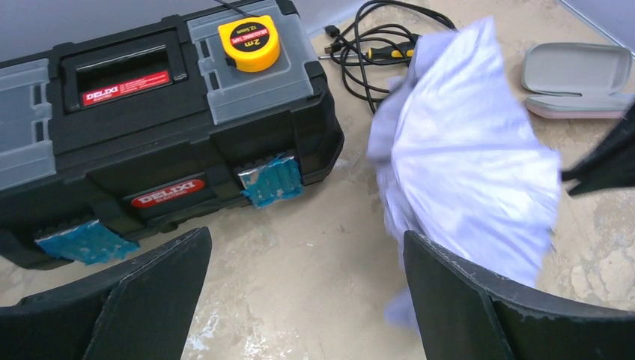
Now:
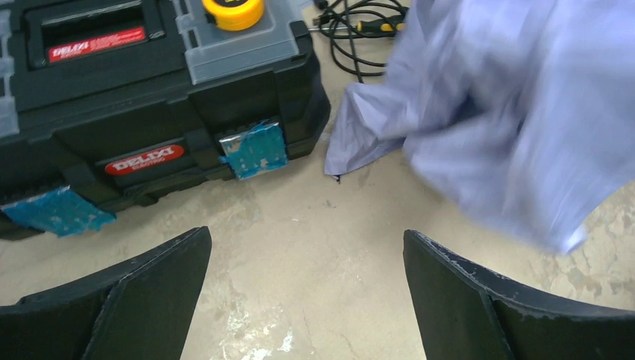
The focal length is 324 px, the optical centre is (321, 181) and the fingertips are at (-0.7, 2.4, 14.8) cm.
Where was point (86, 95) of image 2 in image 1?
[116, 137]
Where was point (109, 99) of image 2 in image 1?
[137, 140]
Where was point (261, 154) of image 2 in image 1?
[278, 185]
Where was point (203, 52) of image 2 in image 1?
[223, 94]
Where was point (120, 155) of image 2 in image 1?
[146, 190]
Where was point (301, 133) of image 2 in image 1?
[315, 165]
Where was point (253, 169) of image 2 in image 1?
[269, 199]
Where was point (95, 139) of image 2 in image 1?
[123, 177]
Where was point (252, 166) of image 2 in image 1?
[269, 196]
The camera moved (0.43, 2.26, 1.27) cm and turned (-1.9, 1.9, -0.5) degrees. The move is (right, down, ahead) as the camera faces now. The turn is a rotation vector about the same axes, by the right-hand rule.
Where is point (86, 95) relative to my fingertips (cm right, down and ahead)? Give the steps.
In image 1: (116, 137)
Lens distortion: small
Corrected for the turn = (116, 137) rotated by (1.9, -1.9, 0.5) degrees = (100, 123)
Parallax in y = 123 - 95 = 28 px
Pixels from centre = 123 - 181 = -58 px
Depth = (focal length * move down - pixels from centre * move ahead) / parallax = (324 * 2.26 - (-58) * 1.27) / 28 = (732.24 - (-73.66)) / 28 = 805.9 / 28 = 28.8 cm
Right of the camera ~ -21.2 cm
Down from the camera ~ -7.7 cm
From the fingertips = (right, down, depth) - fingertips = (-21.2, -7.7, 28.8) - (-0.7, 2.4, 14.8) = (-20.5, -10.1, 14.0) cm
If I closed now, would that point be between the fingertips? no
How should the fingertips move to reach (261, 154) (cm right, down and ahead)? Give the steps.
In image 1: (278, 185)
Lens distortion: small
Corrected for the turn = (278, 185) rotated by (1.9, -1.9, 0.5) degrees = (267, 174)
Parallax in y = 174 - 154 = 20 px
Pixels from centre = 174 - 181 = -7 px
Depth = (focal length * move down - pixels from centre * move ahead) / parallax = (324 * 2.26 - (-7) * 1.27) / 20 = (732.24 - (-8.89)) / 20 = 741.13 / 20 = 37.1 cm
Right of the camera = (x - centre x) * depth / focal length = (261 - 321) * 37.1 / 324 = -6.9 cm
Down from the camera = (y - centre y) * depth / focal length = (154 - 181) * 37.1 / 324 = -3.1 cm
From the fingertips = (right, down, depth) - fingertips = (-6.9, -3.1, 37.1) - (-0.7, 2.4, 14.8) = (-6.2, -5.5, 22.3) cm
If I closed now, would that point be between the fingertips? no
